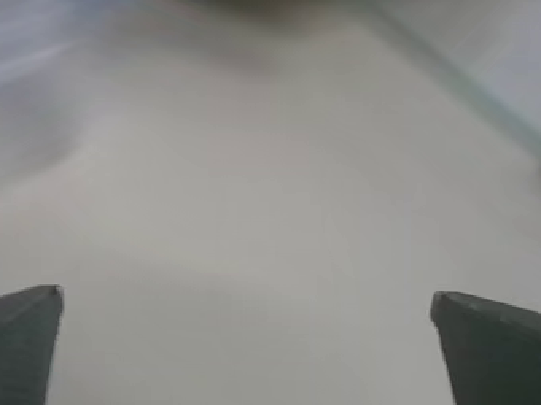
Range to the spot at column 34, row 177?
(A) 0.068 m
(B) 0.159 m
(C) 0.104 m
B
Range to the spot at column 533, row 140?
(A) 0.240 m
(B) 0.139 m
A
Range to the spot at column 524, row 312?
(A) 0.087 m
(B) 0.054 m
A
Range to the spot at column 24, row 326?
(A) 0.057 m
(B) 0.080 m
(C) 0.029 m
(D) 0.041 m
B
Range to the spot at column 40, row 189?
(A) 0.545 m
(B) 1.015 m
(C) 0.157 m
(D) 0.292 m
C
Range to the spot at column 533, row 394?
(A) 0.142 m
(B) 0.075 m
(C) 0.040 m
B
